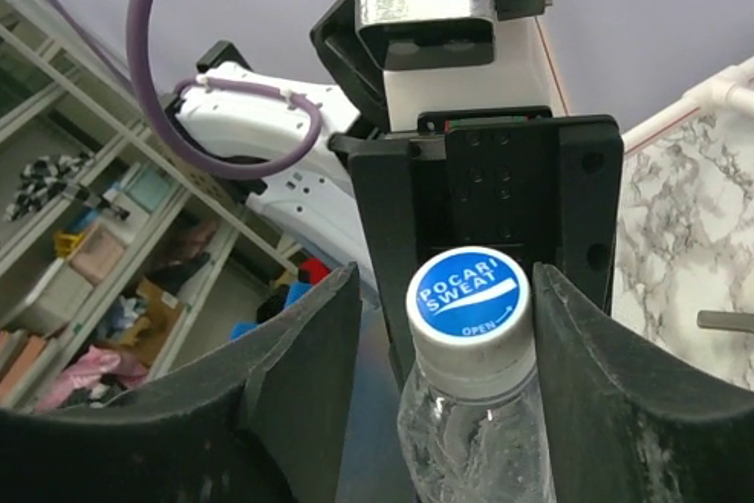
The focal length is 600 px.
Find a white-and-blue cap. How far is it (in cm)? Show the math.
Pixel: (468, 300)
Endpoints: (465, 248), (475, 398)
Span in the image = √((475 - 465)² + (398 - 248)²) = 150 px
Physical span ≈ 3.5 cm
Depth = focal length · physical span / span in the image = 600 · 3.5 / 150 = 14.0 cm
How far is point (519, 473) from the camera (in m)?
0.151
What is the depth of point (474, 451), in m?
0.149
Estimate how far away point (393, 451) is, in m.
0.698
